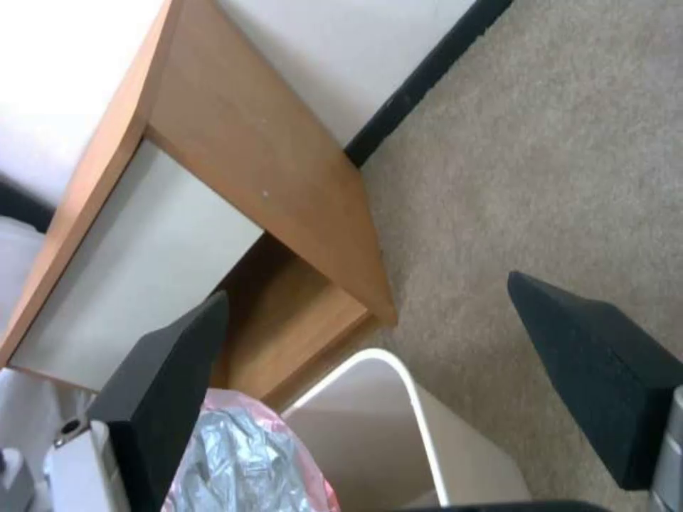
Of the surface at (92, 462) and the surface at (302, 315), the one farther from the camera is the surface at (302, 315).
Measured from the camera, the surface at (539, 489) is 0.39 metres away.
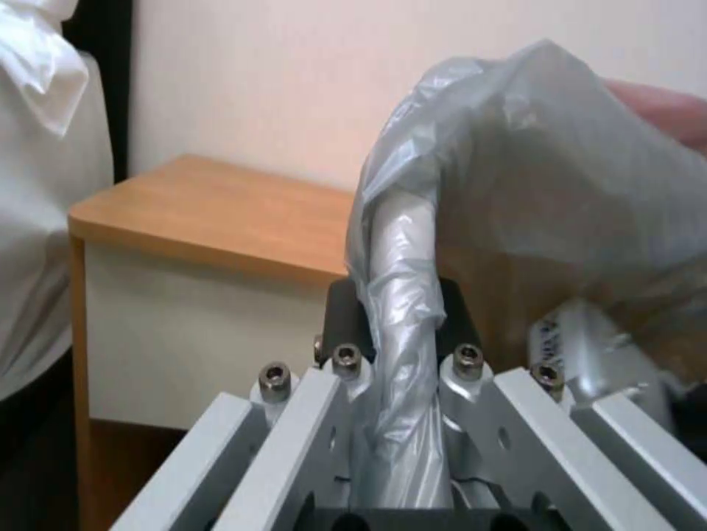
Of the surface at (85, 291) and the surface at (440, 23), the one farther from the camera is the surface at (440, 23).
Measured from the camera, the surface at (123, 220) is 0.30 metres away.
